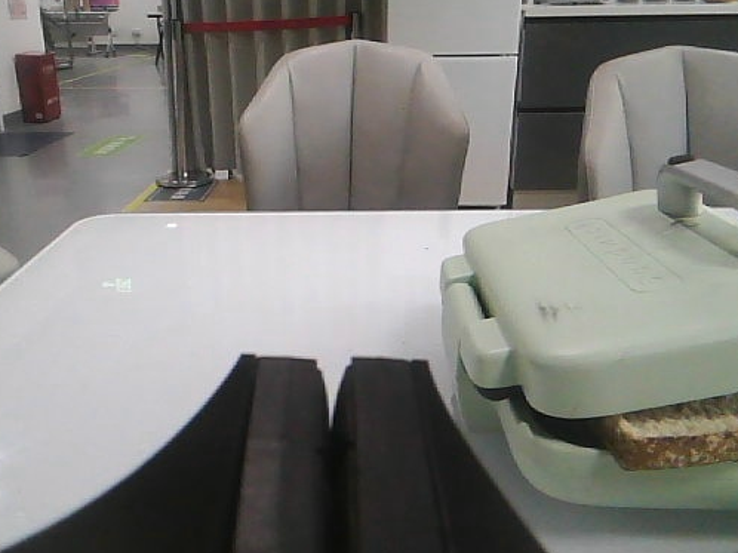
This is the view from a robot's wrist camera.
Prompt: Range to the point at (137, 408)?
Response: 50 cm

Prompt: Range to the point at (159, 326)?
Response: 62 cm

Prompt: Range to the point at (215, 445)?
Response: 9 cm

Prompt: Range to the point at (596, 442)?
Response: 36 cm

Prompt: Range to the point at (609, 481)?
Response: 36 cm

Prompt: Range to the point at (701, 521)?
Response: 40 cm

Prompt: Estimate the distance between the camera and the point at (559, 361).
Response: 35 cm

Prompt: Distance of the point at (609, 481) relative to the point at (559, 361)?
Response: 6 cm

